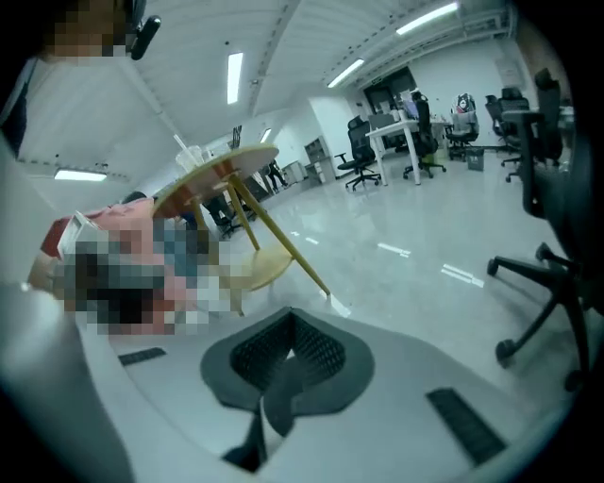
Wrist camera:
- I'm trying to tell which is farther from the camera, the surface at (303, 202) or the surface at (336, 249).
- The surface at (303, 202).
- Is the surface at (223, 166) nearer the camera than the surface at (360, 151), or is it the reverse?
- The surface at (223, 166).
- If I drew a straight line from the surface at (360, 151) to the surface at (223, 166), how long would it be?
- 2.18 m.
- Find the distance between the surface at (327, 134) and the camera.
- 3.20 m.
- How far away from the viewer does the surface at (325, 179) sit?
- 3.77 m.
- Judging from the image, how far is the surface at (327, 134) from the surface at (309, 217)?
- 2.90 m.
